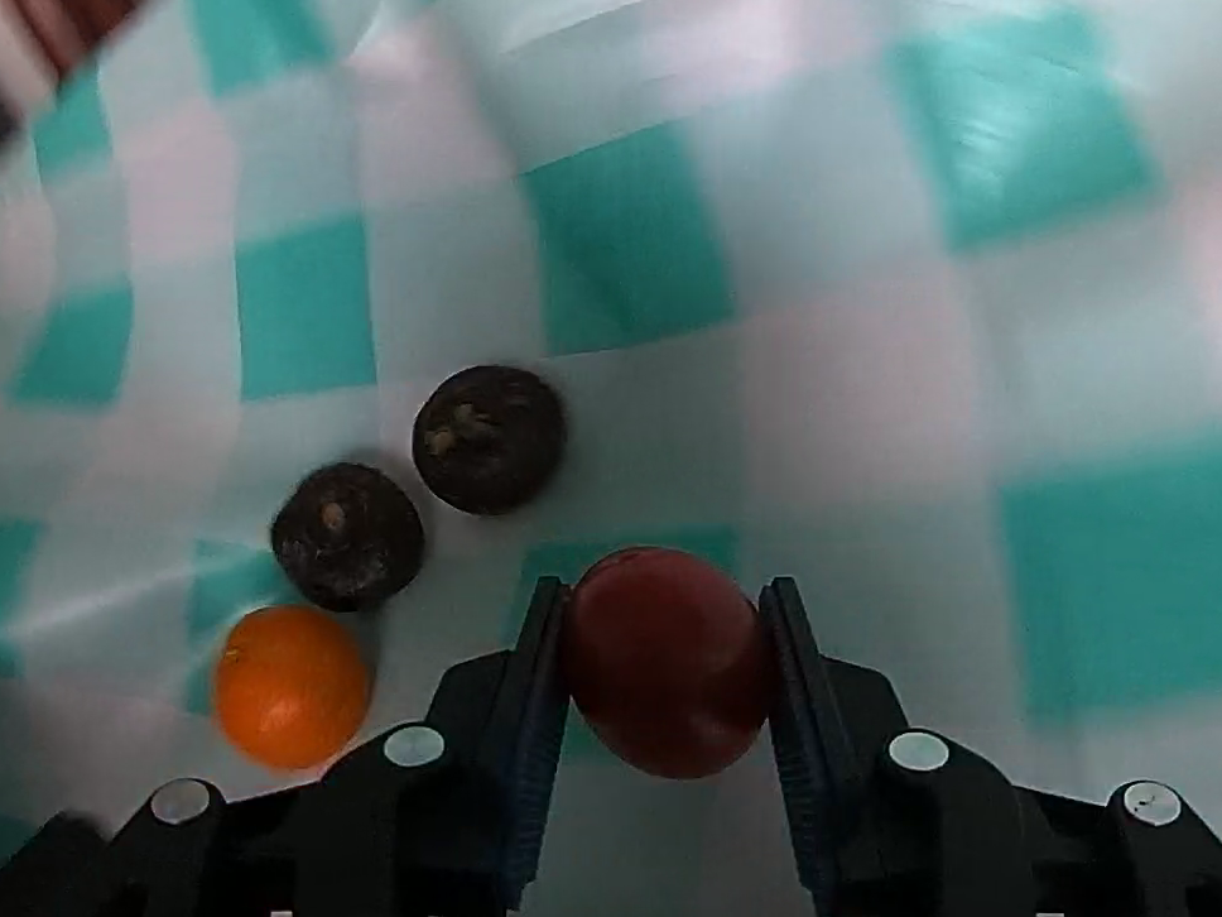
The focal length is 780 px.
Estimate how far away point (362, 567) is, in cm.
18.8
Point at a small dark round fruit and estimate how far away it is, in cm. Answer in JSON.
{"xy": [347, 533], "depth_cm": 19.3}
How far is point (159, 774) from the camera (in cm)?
18.0
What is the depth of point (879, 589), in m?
0.15
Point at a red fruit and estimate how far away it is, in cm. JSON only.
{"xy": [663, 647], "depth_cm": 10.5}
